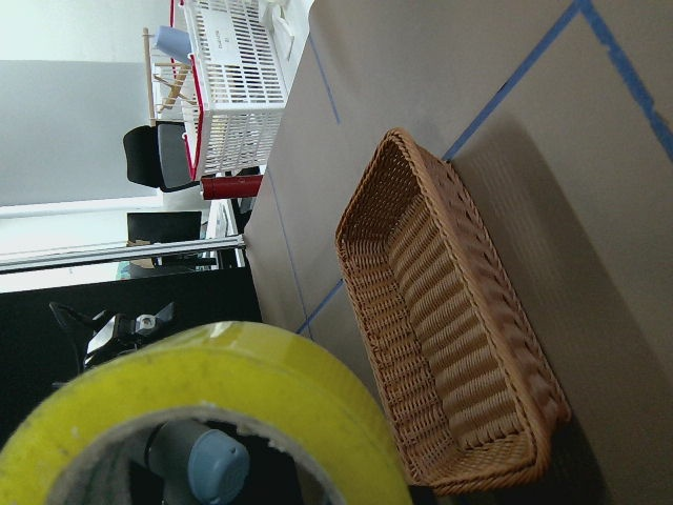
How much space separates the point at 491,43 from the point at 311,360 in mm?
419

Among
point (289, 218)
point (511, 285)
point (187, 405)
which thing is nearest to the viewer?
point (187, 405)

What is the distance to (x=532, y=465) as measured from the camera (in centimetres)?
37.5

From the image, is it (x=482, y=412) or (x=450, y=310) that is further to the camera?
(x=450, y=310)

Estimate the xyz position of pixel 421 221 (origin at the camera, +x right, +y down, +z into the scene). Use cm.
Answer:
(9.9, -3.5, 57.8)

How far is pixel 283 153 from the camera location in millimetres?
1076

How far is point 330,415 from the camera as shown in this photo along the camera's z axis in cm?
10.4

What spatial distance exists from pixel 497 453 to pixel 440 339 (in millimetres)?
145

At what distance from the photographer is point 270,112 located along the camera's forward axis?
1.272 meters

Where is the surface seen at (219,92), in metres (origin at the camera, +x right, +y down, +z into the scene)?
(-0.302, -0.404, 1.237)

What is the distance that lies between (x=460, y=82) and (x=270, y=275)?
2.947ft

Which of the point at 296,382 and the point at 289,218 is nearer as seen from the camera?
the point at 296,382

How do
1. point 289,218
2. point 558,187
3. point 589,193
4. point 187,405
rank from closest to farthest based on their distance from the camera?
point 187,405 < point 589,193 < point 558,187 < point 289,218

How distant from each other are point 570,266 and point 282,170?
0.787m

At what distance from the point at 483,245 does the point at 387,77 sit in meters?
0.274

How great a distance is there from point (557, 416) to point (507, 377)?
6.5cm

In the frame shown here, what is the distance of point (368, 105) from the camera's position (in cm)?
67.9

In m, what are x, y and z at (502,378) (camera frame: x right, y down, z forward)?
(0.160, 0.124, 0.474)

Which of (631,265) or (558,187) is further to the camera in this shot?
(558,187)

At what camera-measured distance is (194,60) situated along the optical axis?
1247 millimetres

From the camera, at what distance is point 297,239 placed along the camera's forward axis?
1.053 meters

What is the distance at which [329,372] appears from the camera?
0.390ft

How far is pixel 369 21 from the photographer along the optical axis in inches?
25.47
